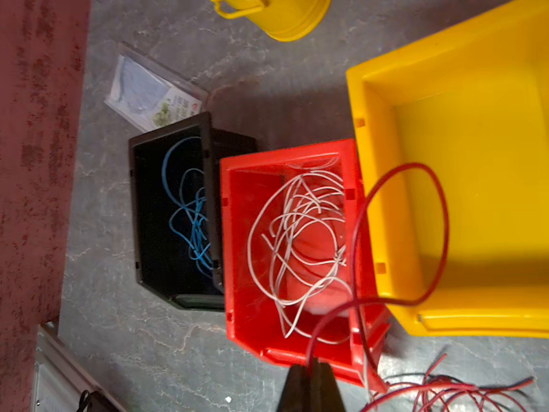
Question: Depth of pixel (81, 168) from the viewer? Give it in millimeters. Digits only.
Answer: 573

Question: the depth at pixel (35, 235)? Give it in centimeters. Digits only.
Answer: 63.6

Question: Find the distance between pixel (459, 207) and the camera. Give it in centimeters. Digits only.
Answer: 23.2

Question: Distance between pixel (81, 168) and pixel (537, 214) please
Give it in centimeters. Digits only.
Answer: 62.9

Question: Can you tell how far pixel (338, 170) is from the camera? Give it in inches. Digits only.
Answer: 11.1

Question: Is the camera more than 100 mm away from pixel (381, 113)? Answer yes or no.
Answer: Yes

